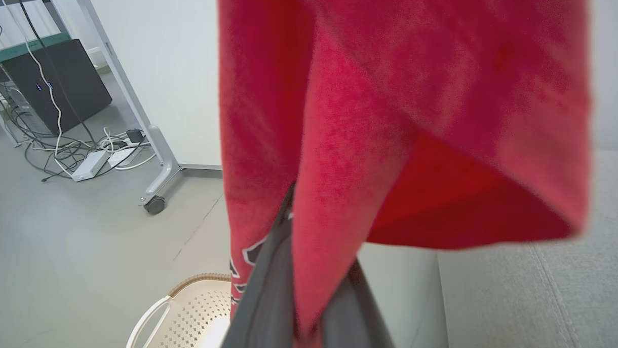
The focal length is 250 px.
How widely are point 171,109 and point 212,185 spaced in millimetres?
301

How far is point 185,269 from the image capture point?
0.67 meters

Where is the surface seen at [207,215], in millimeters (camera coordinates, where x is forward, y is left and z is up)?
(816, 335, -137)

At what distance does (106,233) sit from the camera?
80.3cm

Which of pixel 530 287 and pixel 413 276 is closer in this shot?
pixel 530 287

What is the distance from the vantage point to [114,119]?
63.95 inches

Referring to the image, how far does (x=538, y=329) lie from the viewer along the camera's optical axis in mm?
207

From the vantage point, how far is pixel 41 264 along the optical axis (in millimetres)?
722

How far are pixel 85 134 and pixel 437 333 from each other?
76.38 inches

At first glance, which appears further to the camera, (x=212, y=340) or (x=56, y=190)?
(x=56, y=190)

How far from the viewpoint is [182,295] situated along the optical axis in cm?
45.9

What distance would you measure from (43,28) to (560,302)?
2.62 meters

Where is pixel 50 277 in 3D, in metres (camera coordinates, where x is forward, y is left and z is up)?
(0.682, 0.757, -0.302)

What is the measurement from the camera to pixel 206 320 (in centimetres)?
52.0

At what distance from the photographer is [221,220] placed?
0.79 m

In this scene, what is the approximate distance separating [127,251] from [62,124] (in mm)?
1335

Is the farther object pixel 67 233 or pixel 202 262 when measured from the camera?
pixel 67 233

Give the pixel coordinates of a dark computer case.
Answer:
(53, 84)
